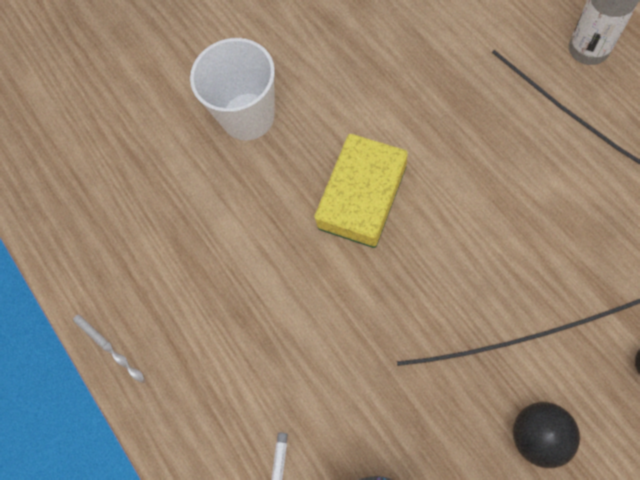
Confirm or deny: the ball at (546, 435) is wider than 20 millimetres. Answer yes or no.

yes

gripper aperture needed for the sponge? Use mm. Just the number.

69

What's the grasp width for the cup? Use mm. Just the number.

84

From the ball at (546, 435), how far is the cup at (236, 86)? Use mm. Just the number.

478

Next: the ball at (546, 435) or the drill bit, which is closer to the camera?

ball

Whats the length of the sponge
Use mm. Just the number.

106

Can you tell how far the cup is from the camera? Use mm. Just the number.

737

